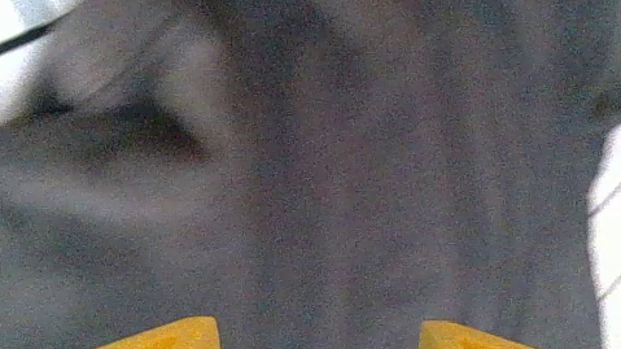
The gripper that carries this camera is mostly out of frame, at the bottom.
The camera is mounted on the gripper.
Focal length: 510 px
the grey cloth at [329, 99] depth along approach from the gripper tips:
17 centimetres
